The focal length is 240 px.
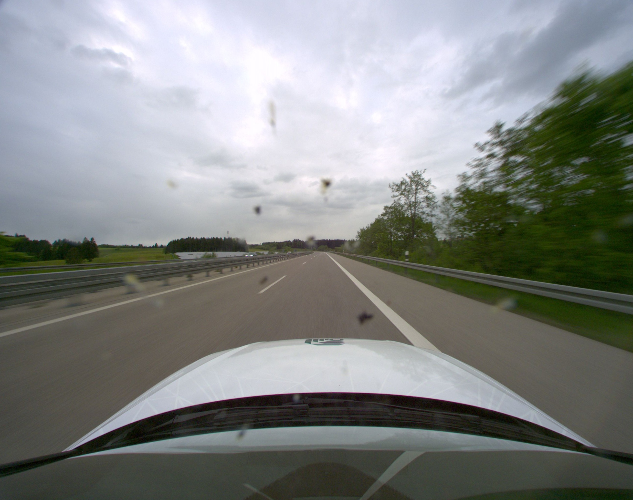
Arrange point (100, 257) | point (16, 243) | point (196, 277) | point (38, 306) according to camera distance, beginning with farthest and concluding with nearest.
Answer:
point (100, 257)
point (16, 243)
point (196, 277)
point (38, 306)

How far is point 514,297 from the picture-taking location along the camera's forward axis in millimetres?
6709

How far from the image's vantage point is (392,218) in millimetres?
38296

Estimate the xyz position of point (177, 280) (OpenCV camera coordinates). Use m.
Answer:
(-8.21, 1.79, 13.55)

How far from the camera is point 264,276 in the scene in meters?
14.1

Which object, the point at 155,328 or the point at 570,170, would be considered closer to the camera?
the point at 155,328

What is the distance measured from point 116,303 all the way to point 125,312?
1.66m

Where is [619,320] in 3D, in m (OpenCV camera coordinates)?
(6.03, 1.43, 4.78)

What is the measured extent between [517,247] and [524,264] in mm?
1713

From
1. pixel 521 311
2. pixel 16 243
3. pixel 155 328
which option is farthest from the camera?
pixel 16 243

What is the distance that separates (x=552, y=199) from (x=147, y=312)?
14742mm

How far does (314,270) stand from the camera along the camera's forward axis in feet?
60.0

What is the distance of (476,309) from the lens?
5.94 meters

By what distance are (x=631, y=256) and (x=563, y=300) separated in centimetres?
362

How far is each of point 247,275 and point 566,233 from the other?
598 inches

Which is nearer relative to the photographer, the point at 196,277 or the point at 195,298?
the point at 195,298

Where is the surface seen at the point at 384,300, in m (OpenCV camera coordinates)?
(1.88, 1.53, 7.02)

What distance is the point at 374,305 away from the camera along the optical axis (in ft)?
21.3

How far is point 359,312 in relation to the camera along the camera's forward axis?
5758mm

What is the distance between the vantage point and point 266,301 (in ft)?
23.6

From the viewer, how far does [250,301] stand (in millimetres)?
7201

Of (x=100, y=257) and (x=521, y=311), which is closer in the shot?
(x=521, y=311)

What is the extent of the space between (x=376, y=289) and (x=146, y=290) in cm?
910
